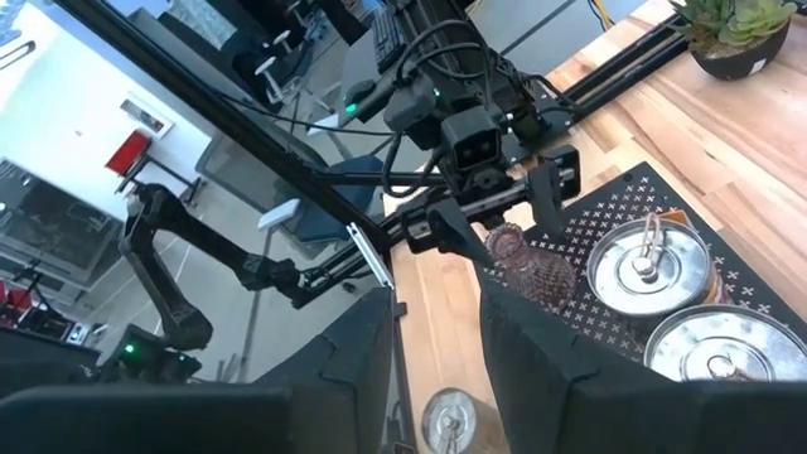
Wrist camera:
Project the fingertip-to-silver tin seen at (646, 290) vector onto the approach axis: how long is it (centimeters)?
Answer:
about 14.7 cm
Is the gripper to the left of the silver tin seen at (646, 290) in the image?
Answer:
yep
